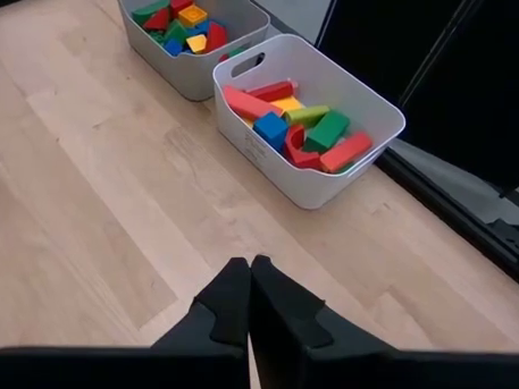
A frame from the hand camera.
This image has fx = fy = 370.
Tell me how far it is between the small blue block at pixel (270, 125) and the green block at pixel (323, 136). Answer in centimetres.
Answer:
7.8
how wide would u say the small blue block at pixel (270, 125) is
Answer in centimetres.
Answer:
3.6
